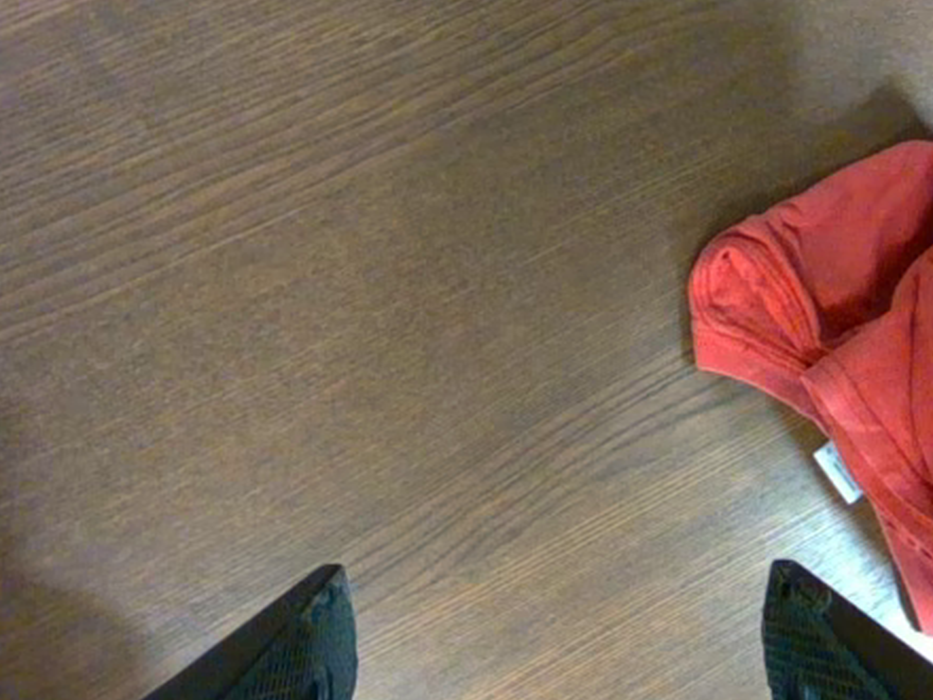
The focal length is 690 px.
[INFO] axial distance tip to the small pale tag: 8 inches
